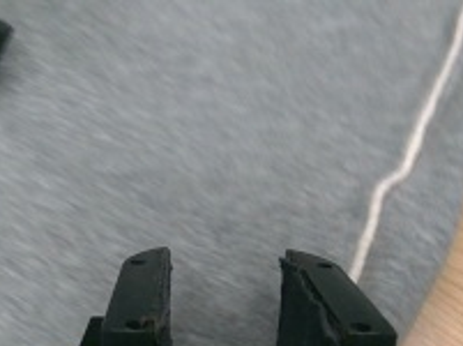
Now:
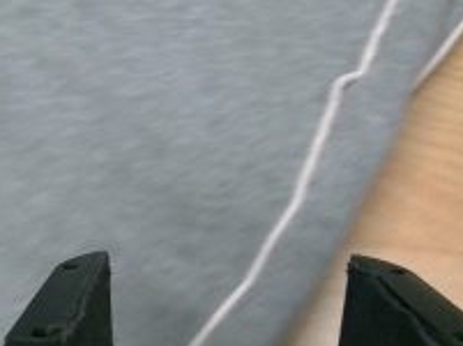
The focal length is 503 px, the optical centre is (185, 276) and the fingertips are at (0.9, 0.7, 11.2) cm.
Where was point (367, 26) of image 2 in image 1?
[412, 108]
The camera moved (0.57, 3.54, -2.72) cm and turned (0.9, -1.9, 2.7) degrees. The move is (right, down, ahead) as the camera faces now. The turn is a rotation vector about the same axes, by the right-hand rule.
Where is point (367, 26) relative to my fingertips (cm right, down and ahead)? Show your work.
Match in image 1: (412, 108)
Lens distortion: small
Corrected for the turn = (412, 108) rotated by (-0.9, 1.9, -2.7) degrees = (423, 103)
Disparity in y = 103 - 26 = 77 px
Pixels from centre = 103 - 276 = -173 px
Depth = (focal length · move down - pixels from centre · move ahead) / disparity = (503 · 3.54 - (-173) · (-2.72)) / 77 = (1780.62 - 470.56) / 77 = 1310.06 / 77 = 17.0 cm
Right of the camera = (x - centre x) · depth / focal length = (367 - 185) · 17.0 / 503 = 6.2 cm
Down from the camera = (y - centre y) · depth / focal length = (26 - 276) · 17.0 / 503 = -8.4 cm
Offset = (right, down, depth) - fingertips = (6.2, -8.4, 17.0) - (0.9, 0.7, 11.2) = (5.3, -9.1, 5.8) cm
Between the fingers? no
